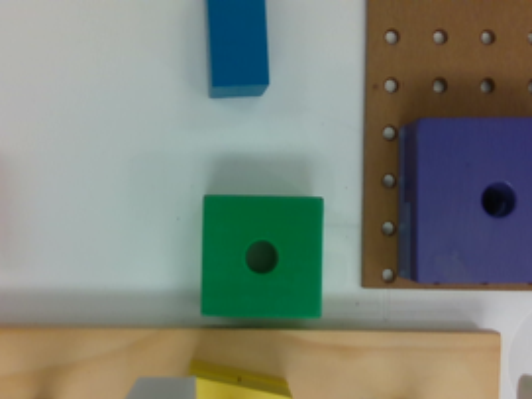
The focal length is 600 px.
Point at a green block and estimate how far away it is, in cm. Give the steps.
Position in the image: (262, 240)
Edges: (202, 255), (320, 258)
Size in the image = √((320 - 202)² + (258 - 255)²) = 118 px
Actual size ≈ 5.8 cm
Distance = focal length × actual size / size in the image = 600 × 5.8 / 118 = 29.5 cm
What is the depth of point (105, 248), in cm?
32.4
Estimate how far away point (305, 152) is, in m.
0.32
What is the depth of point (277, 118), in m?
0.32
